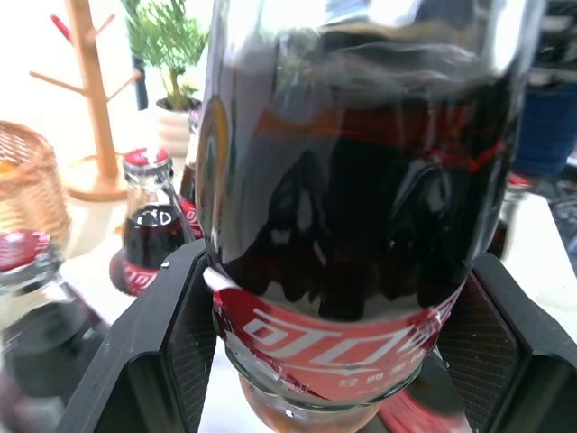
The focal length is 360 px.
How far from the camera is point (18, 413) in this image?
15.8 centimetres

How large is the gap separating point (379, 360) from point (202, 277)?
0.039 m

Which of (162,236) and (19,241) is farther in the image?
(162,236)

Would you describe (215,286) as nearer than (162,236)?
Yes

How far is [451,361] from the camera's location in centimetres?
7.7

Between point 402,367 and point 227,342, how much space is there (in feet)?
0.119

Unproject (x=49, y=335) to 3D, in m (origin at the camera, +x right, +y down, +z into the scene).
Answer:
(-0.107, 0.052, 0.156)

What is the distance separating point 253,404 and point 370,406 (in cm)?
2.8

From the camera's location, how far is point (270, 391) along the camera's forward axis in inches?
2.93

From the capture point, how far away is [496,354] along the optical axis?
6.4cm

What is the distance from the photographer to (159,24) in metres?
0.496

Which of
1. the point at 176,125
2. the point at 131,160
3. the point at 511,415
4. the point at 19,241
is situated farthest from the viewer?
the point at 176,125

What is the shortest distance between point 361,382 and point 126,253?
0.202m

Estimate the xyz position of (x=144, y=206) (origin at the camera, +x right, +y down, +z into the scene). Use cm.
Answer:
(-9.0, -0.7, 22.0)

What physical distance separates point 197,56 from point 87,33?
185 millimetres

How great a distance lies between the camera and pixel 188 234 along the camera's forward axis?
246mm

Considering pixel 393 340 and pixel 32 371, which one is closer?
pixel 393 340

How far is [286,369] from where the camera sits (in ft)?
0.222

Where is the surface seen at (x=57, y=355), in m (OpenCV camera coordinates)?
(-0.104, 0.062, 0.157)

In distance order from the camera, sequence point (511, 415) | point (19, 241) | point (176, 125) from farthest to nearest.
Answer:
point (176, 125), point (19, 241), point (511, 415)

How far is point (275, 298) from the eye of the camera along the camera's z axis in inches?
2.37

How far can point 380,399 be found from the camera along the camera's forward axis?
3.02 inches

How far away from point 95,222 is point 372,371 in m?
0.435
